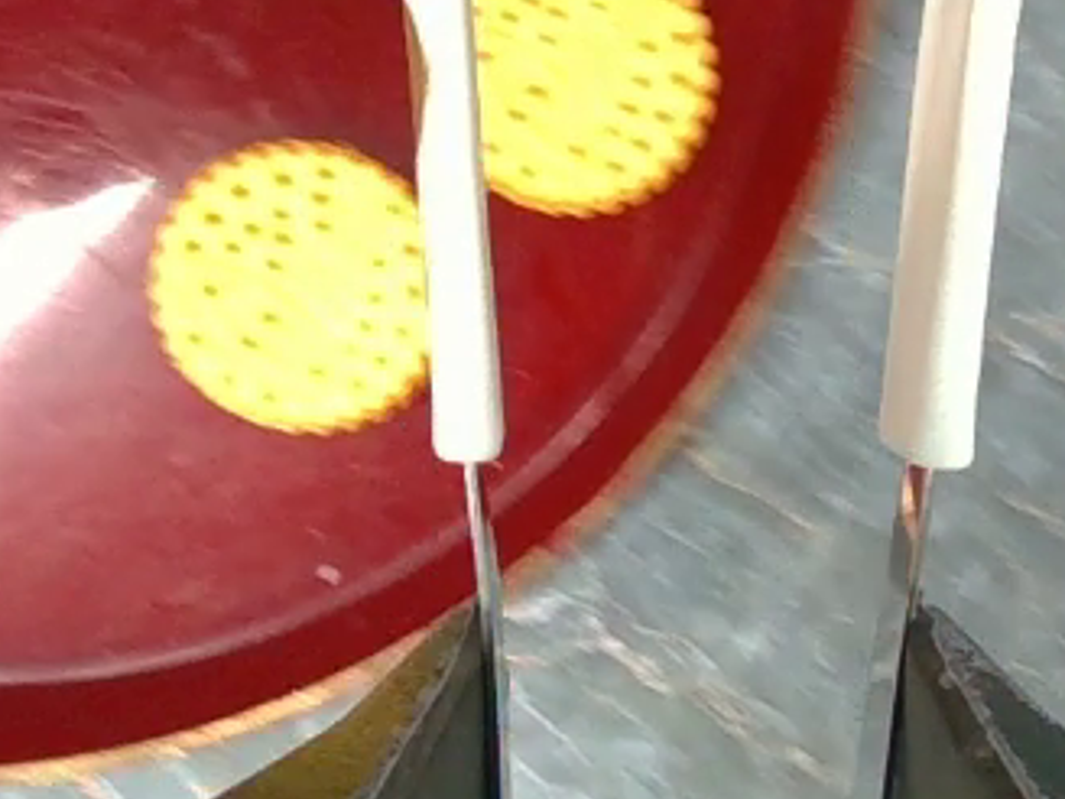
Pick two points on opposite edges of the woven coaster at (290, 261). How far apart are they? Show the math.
True size ≈ 4.8 cm
Edge pixels: (288, 144), (288, 430)
Size in pixels = 430 − 144 = 286 px
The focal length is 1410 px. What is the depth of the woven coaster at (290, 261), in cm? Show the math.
Depth = focal length × true size / size in pixels = 1410 × 4.8 / 286 = 23.7 cm
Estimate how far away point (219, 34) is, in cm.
23.7
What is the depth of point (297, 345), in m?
0.238
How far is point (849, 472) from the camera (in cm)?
26.6
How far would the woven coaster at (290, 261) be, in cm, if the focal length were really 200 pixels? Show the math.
Depth = focal length × true size / size in pixels = 200 × 4.8 / 286 = 3.4 cm
